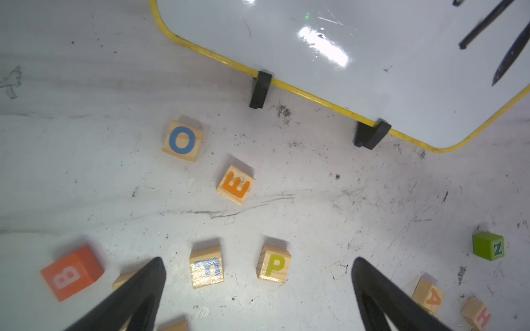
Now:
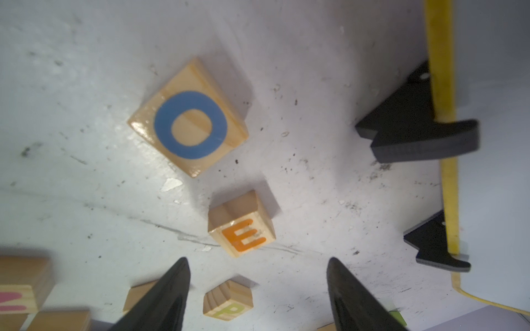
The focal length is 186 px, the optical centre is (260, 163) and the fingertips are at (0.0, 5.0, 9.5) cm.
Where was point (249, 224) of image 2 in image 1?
[233, 175]
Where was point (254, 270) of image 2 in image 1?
[275, 228]
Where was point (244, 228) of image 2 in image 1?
[232, 179]
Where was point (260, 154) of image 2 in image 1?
[220, 143]
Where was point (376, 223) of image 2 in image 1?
[323, 146]
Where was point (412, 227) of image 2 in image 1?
[354, 135]
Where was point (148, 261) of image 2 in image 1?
[202, 245]
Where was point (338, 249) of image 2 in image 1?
[319, 180]
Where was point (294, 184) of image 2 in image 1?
[248, 150]
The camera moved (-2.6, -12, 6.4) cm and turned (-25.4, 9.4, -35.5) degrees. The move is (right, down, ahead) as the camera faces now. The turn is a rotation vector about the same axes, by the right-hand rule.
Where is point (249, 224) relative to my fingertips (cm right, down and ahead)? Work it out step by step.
Same point in image 1: (233, 175)
Lens distortion: small
Corrected for the turn = (233, 175) rotated by (25.4, -9.4, 35.5) degrees = (223, 62)
Shift in y = 62 - 224 = -162 px
Pixels from centre = 62 - 163 = -101 px
Depth = (focal length · move down - pixels from centre · move ahead) / shift = (186 · (-12) - (-101) · 6.4) / (-162) = (-2232 - (-646.4)) / (-162) = -1585.6 / (-162) = 9.8 cm
Right of the camera ≈ -0.6 cm
Down from the camera ≈ 3.0 cm
Offset = (right, down, depth) - fingertips = (-0.6, 3.0, 9.8) - (0.0, 5.0, 9.5) = (-0.6, -2.0, 0.3) cm
Between the fingers? maybe
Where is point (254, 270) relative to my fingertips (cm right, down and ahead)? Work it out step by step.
Same point in image 1: (275, 228)
Lens distortion: small
Corrected for the turn = (275, 228) rotated by (25.4, -9.4, 35.5) degrees = (231, 136)
Shift in y = 136 - 270 = -134 px
Pixels from centre = 136 - 163 = -27 px
Depth = (focal length · move down - pixels from centre · move ahead) / shift = (186 · (-12) - (-27) · 6.4) / (-134) = (-2232 - (-172.8)) / (-134) = -2059.2 / (-134) = 15.4 cm
Right of the camera ≈ -0.5 cm
Down from the camera ≈ 8.3 cm
Offset = (right, down, depth) - fingertips = (-0.5, 8.3, 15.4) - (0.0, 5.0, 9.5) = (-0.5, 3.3, 5.9) cm
Between the fingers? no
